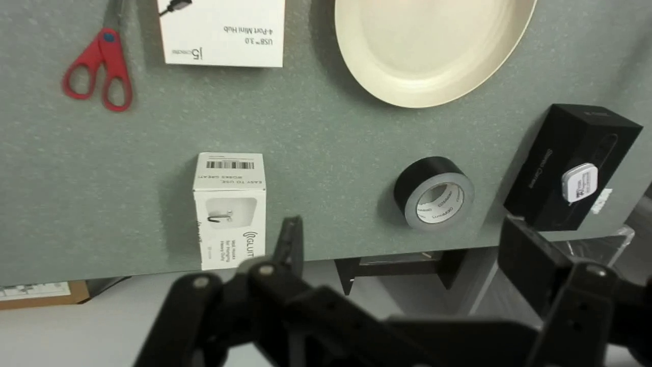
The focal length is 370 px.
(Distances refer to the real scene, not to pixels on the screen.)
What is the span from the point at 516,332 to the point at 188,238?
22.51 inches

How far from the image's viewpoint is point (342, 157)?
56.8cm

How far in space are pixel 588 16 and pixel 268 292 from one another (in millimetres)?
622

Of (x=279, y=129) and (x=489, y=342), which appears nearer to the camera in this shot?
(x=489, y=342)

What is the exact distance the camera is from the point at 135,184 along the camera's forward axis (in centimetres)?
52.4

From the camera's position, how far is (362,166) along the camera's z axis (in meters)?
0.585

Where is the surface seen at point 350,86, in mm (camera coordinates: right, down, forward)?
(31, -134, 506)

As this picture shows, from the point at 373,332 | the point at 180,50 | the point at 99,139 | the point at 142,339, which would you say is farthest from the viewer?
the point at 142,339

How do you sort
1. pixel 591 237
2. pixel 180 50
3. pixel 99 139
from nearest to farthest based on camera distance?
pixel 180 50 → pixel 99 139 → pixel 591 237

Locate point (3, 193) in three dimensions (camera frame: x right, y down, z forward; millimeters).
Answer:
(-426, 12, 492)

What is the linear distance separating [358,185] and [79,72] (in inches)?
15.72

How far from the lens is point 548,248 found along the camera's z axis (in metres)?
0.128

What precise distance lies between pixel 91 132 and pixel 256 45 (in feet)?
0.799

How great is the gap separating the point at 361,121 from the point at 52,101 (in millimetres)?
386

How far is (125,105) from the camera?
0.459 m

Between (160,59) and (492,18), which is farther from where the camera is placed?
(492,18)

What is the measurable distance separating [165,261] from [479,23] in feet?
1.914

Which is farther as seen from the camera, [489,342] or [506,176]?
[506,176]

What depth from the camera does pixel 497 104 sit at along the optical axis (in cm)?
57.1

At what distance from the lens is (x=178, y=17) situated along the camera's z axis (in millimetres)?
381

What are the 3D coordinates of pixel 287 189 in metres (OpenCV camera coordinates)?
(-0.063, 0.007, 0.580)

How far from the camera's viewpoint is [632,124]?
55.0 cm

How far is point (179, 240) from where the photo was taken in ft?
1.944
